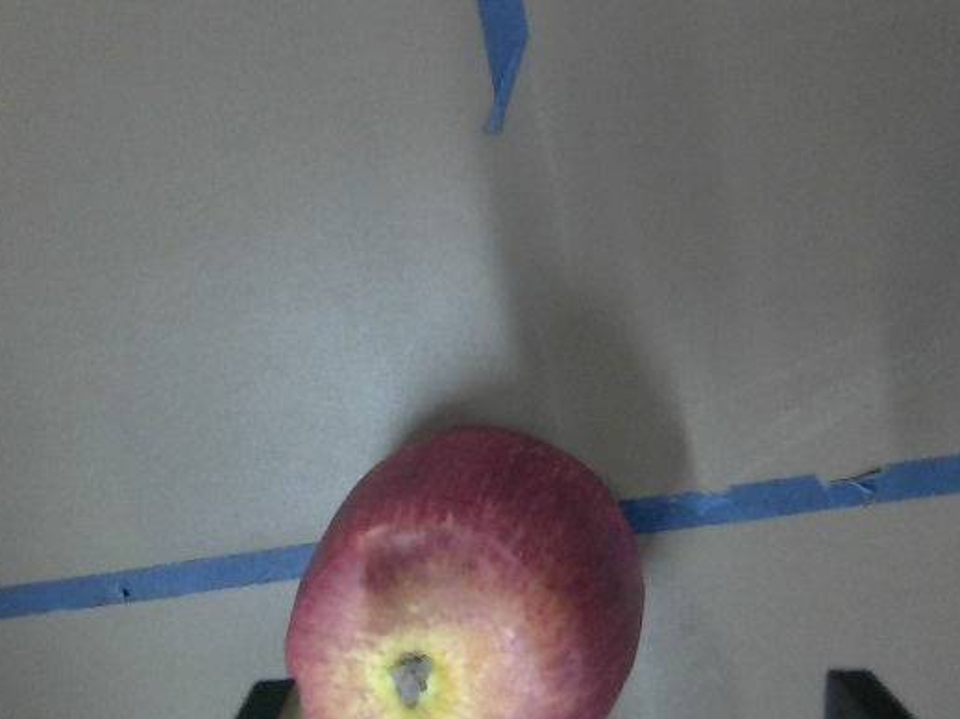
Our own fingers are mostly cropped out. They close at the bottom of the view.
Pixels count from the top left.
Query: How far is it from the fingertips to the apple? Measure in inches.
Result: Around 0.8 inches.
